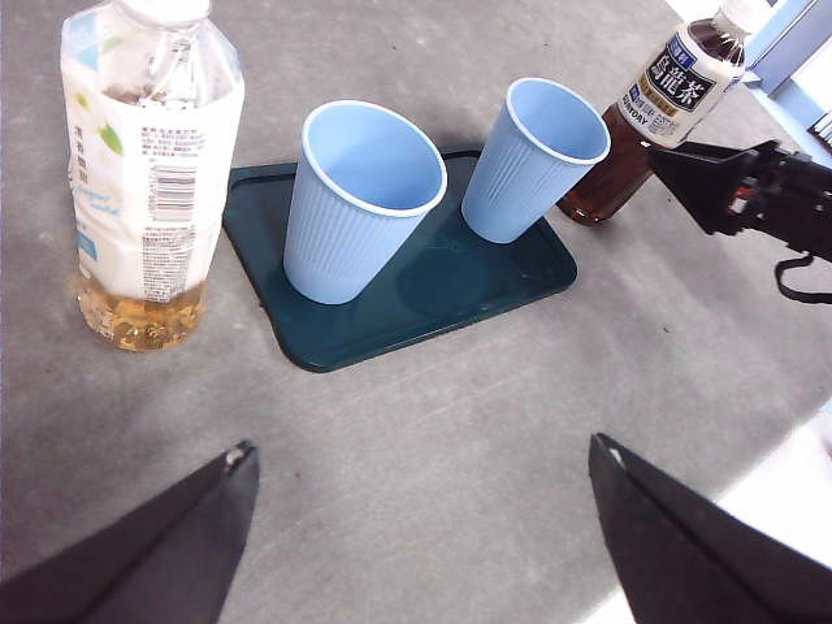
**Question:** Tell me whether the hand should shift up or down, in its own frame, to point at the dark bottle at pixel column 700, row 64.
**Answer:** up

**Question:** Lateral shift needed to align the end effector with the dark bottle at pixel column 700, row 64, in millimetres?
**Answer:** right by 194 millimetres

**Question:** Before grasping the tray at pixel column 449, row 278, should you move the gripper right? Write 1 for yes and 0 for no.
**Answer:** 1

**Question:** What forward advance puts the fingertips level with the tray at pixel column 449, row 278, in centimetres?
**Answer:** approximately 32.2 centimetres

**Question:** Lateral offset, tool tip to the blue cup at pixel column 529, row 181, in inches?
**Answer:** right by 2.9 inches

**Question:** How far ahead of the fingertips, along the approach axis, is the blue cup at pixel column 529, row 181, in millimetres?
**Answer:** approximately 323 millimetres

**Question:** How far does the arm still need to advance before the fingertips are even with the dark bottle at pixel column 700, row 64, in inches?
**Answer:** approximately 13.9 inches

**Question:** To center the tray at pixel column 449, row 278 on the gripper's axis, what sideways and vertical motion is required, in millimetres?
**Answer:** right by 17 millimetres; down by 61 millimetres

